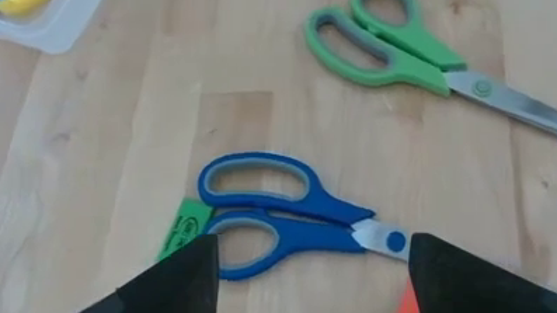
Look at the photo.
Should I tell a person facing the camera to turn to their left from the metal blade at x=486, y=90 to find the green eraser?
no

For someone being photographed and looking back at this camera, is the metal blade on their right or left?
left

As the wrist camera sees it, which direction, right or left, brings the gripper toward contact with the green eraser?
left

